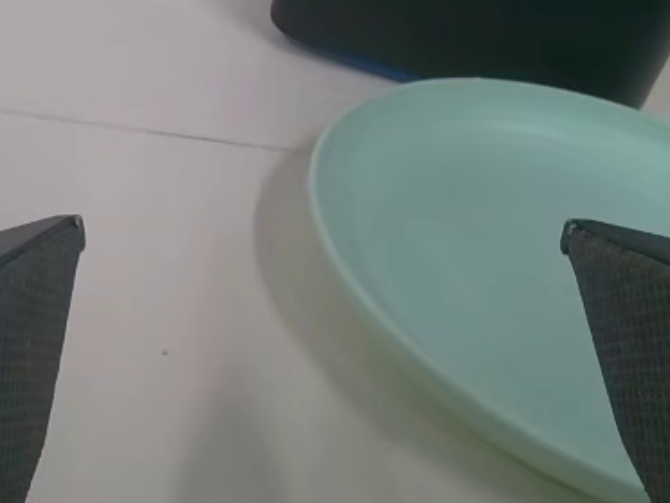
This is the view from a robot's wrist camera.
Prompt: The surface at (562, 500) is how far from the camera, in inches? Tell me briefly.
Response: Looking through the camera, the surface at (562, 500) is about 6.8 in away.

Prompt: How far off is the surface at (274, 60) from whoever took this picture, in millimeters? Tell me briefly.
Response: The surface at (274, 60) appears at a camera distance of 328 mm.

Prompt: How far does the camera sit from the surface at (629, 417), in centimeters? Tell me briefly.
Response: The distance between the lens and the surface at (629, 417) is 9.3 cm.

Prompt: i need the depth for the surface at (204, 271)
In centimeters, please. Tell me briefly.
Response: The depth of the surface at (204, 271) is 20.8 cm.

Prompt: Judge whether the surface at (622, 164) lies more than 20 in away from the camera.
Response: no

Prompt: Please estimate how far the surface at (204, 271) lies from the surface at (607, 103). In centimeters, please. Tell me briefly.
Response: Straight-line distance, the surface at (204, 271) to the surface at (607, 103): 18.7 cm.

